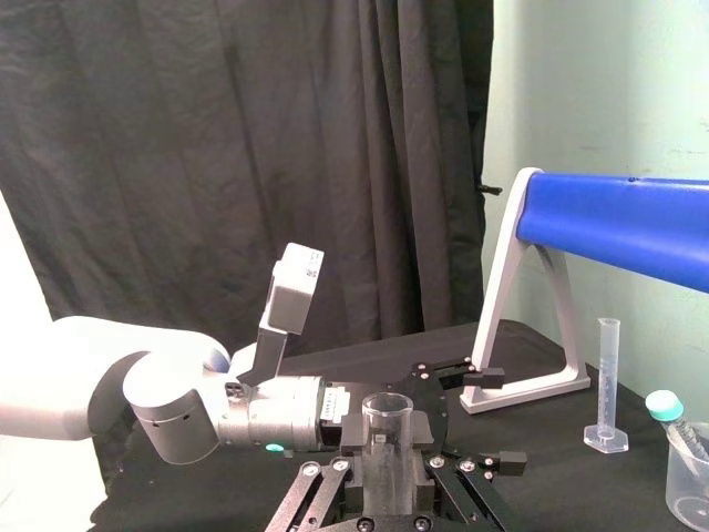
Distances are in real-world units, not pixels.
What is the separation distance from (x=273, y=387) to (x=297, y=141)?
86.7cm

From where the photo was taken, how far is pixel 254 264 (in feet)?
3.801

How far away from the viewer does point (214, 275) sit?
1162mm

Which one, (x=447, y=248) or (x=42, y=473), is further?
(x=42, y=473)

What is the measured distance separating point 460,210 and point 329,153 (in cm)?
40.0

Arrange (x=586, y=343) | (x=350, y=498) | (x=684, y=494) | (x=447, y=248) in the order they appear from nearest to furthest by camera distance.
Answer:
1. (x=350, y=498)
2. (x=684, y=494)
3. (x=447, y=248)
4. (x=586, y=343)

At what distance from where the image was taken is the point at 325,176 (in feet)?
3.634

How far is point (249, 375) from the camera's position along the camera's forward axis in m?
0.306

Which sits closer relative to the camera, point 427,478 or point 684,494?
point 427,478

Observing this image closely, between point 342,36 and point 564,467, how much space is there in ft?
3.166

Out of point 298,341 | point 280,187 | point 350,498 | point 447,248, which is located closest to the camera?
point 350,498

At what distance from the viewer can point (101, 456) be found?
3.852 ft

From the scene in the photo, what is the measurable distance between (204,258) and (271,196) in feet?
0.804

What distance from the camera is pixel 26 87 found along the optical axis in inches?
40.98

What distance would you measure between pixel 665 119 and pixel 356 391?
2.349 ft

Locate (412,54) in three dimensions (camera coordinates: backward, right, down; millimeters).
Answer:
(-788, 98, -397)

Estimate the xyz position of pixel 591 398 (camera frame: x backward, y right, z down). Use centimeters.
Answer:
(-51.9, 27.8, 15.0)

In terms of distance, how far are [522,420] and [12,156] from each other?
127.8 cm

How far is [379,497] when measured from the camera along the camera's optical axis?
0.471ft

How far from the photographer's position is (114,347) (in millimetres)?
361

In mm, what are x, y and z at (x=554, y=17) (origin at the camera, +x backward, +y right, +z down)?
(-920, 416, -545)

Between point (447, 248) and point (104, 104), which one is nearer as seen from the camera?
point (447, 248)

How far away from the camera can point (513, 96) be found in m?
1.117
